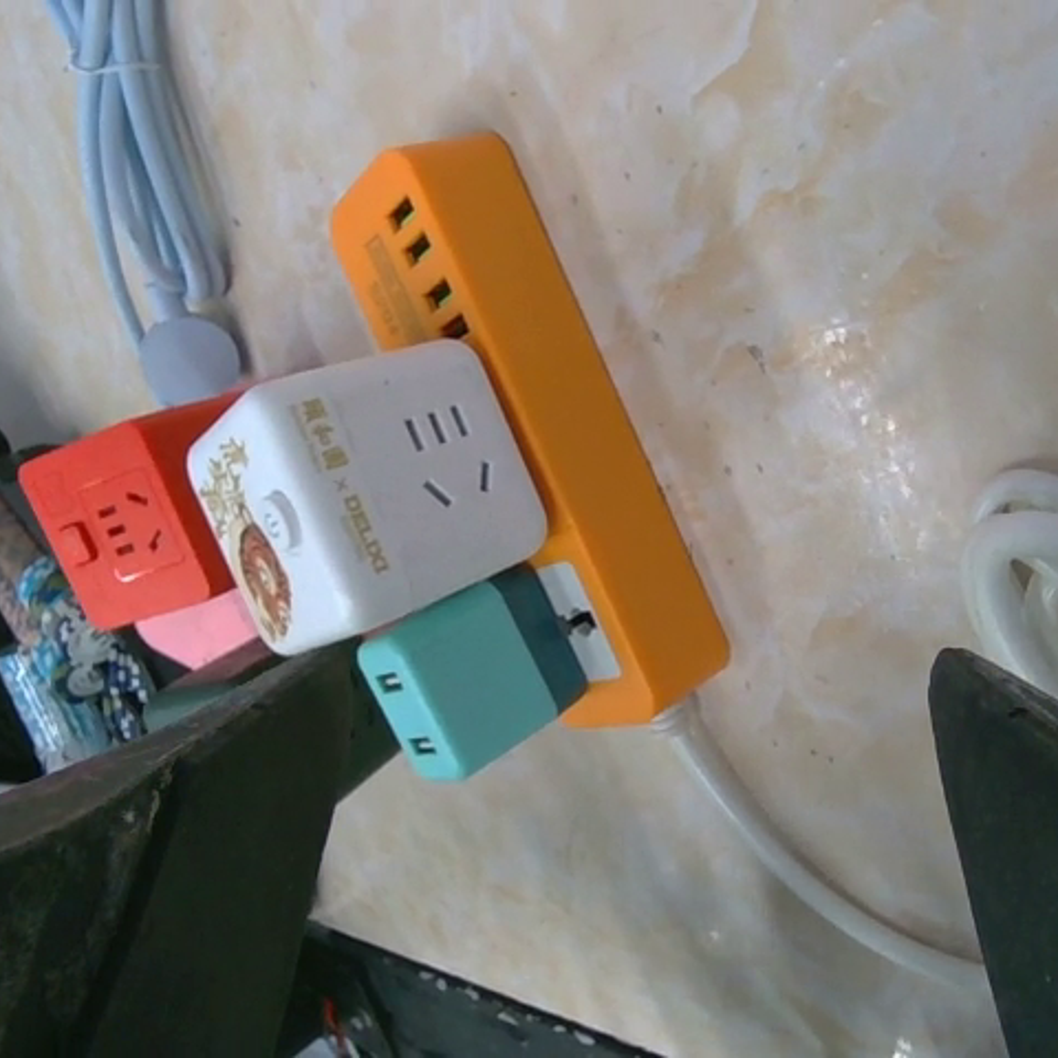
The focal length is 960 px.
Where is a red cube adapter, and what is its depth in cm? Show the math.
Position in the image: (120, 530)
Edge pixels: (124, 421), (182, 608)
Span in pixels = sqrt((182 - 124)**2 + (608 - 421)**2) = 196 px
Real span ~ 5.9 cm
Depth = focal length * real span / span in pixels = 960 * 5.9 / 196 = 28.9 cm
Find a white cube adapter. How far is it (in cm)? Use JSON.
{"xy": [371, 497], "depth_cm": 20.4}
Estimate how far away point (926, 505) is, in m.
0.206
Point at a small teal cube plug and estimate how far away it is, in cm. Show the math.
Position in the image: (474, 675)
Edge pixels: (390, 723), (567, 623)
Span in pixels = sqrt((567 - 390)**2 + (723 - 623)**2) = 203 px
Real span ~ 5.1 cm
Depth = focal length * real span / span in pixels = 960 * 5.1 / 203 = 24.1 cm
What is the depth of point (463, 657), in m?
0.236
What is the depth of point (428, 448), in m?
0.216
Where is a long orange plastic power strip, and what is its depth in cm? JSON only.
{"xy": [552, 419], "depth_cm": 23.8}
